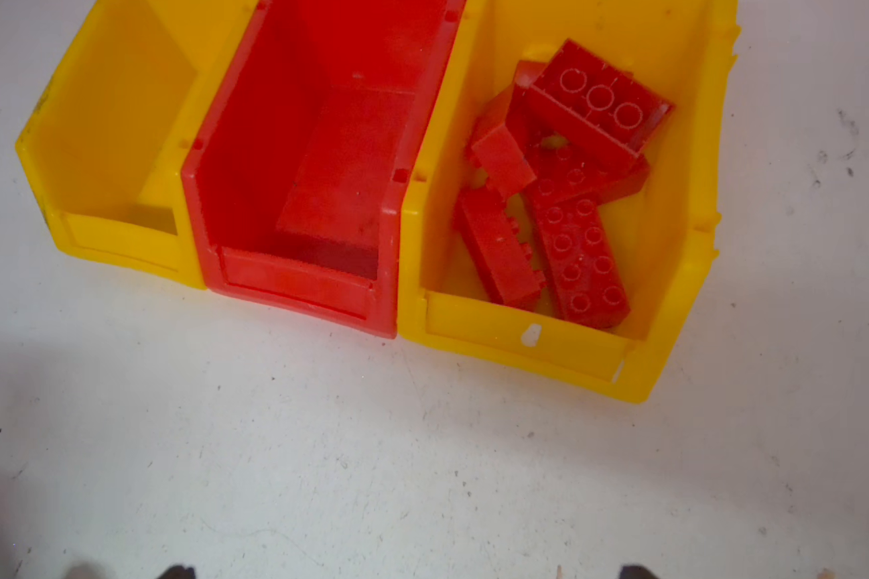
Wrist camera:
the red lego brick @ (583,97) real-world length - 6.3cm
